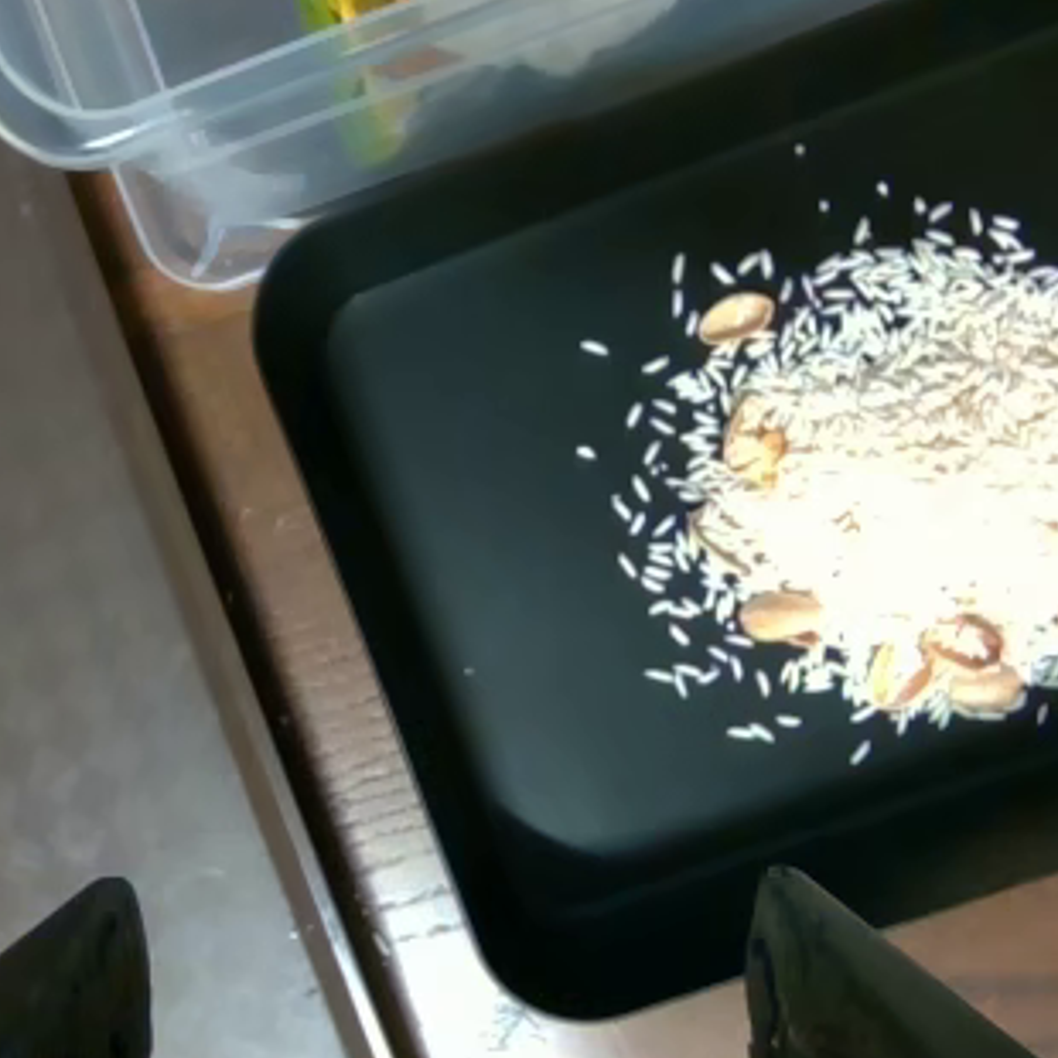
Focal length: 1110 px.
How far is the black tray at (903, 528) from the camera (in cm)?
25.5
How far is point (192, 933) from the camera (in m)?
0.289
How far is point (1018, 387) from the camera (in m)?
0.266
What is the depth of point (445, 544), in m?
0.279
